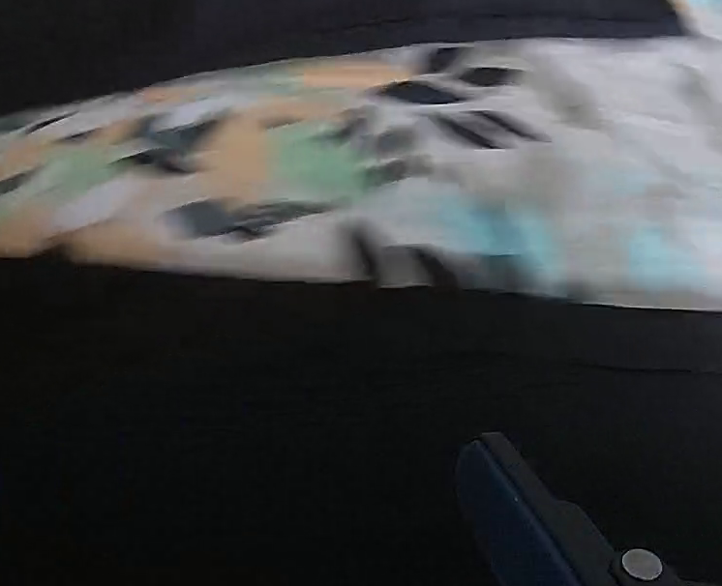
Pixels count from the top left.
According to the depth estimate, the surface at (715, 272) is 0.238 m from the camera.
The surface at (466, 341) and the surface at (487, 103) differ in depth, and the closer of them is the surface at (466, 341).
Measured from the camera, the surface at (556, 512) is 0.089 m away.
